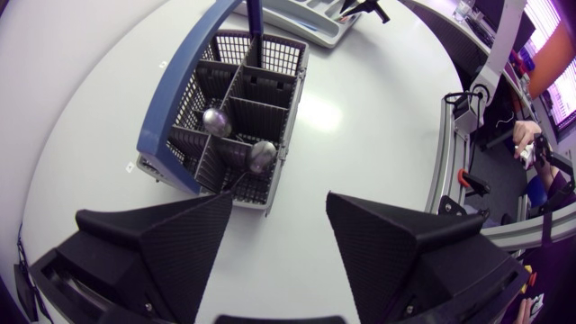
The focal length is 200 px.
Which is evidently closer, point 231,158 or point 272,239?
point 231,158

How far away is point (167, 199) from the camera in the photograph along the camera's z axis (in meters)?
0.280

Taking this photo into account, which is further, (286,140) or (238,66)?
(238,66)

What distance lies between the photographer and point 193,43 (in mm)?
114

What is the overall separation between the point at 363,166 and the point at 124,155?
42.7 cm

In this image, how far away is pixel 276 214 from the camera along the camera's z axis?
28.7cm

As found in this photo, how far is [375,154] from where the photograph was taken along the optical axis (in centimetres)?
33.0

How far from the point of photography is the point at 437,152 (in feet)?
1.114

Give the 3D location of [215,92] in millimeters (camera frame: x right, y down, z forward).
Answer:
(-99, -84, 297)

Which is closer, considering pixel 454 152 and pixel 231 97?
pixel 231 97

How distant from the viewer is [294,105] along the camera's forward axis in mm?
216

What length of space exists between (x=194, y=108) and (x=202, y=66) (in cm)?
6.7

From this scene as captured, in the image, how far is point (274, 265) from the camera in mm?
260

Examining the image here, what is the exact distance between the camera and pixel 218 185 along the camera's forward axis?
26.5 centimetres

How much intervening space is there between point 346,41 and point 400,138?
0.854 ft

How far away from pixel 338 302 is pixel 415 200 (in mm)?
223

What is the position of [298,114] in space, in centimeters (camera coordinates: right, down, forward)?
(3.2, -5.5, 34.6)

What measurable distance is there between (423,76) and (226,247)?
23.14 inches

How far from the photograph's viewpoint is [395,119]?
1.180 ft

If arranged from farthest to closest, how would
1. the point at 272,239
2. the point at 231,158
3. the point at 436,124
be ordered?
the point at 436,124
the point at 272,239
the point at 231,158

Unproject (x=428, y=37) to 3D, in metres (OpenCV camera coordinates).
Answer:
(0.532, -0.390, 0.503)

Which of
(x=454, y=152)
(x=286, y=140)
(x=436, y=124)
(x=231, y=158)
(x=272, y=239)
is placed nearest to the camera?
(x=286, y=140)

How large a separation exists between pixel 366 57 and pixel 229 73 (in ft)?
1.096
